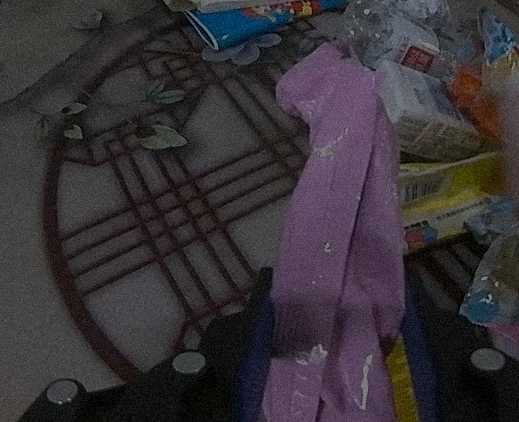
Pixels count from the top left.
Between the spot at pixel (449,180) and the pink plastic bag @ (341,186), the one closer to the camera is the pink plastic bag @ (341,186).
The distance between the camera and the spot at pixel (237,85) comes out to 362mm.
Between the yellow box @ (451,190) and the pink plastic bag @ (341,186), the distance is 183mm.
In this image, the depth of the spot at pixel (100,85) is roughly 357mm.
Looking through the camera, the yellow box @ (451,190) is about 265mm away.
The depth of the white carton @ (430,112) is 268mm.
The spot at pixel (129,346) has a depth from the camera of 237mm.
